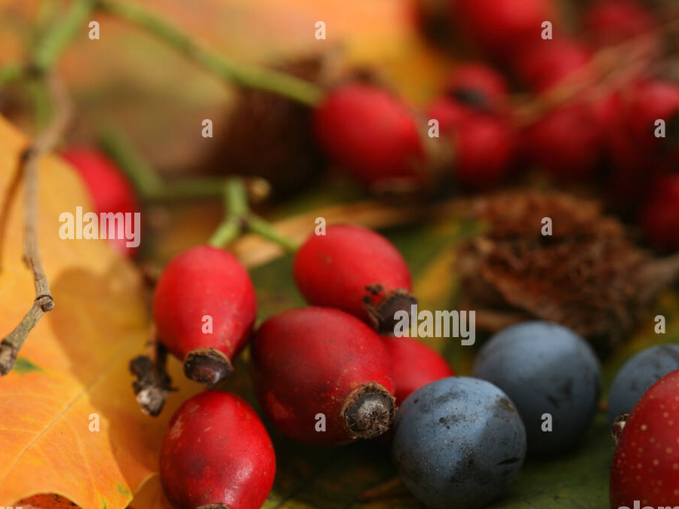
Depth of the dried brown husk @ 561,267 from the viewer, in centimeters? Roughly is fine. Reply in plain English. In camera coordinates, the dried brown husk @ 561,267 has a depth of 17 centimeters.
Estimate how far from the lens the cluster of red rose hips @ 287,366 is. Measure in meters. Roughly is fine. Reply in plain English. The distance between the lens and the cluster of red rose hips @ 287,366 is 0.14 meters.
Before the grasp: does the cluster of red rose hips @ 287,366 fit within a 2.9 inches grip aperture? Yes
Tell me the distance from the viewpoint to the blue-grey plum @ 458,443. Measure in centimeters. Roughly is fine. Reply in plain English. Seen from the camera, the blue-grey plum @ 458,443 lies at a depth of 13 centimeters.
